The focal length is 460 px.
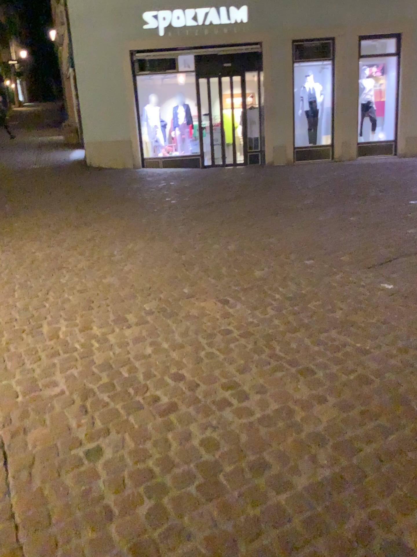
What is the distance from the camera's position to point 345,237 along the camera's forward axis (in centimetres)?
480

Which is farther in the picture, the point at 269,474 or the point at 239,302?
the point at 239,302

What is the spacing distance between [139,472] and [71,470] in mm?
269

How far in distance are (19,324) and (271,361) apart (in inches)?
65.6

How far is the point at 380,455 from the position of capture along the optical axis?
6.12 feet

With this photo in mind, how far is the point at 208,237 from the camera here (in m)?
4.87

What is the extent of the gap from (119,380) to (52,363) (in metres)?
0.44

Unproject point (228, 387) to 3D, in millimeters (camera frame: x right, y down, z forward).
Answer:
(104, 583, 2336)

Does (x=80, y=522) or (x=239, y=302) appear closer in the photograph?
(x=80, y=522)

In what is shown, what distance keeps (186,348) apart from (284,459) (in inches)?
40.5

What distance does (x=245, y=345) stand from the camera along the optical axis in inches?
108

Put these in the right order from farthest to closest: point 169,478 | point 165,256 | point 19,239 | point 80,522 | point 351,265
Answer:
point 19,239, point 165,256, point 351,265, point 169,478, point 80,522

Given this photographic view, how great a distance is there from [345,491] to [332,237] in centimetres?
343

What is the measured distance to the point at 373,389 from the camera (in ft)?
7.49

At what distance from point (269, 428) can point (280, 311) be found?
4.13ft

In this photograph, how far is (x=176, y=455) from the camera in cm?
188

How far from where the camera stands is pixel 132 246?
4590 mm

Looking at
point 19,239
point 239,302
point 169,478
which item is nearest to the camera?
point 169,478

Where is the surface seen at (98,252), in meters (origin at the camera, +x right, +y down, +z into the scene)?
(-1.05, -0.19, 4.41)

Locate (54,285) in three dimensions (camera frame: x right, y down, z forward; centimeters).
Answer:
(-122, 10, 365)

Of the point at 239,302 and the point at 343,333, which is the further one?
the point at 239,302

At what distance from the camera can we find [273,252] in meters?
4.38

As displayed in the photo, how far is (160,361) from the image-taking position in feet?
8.51
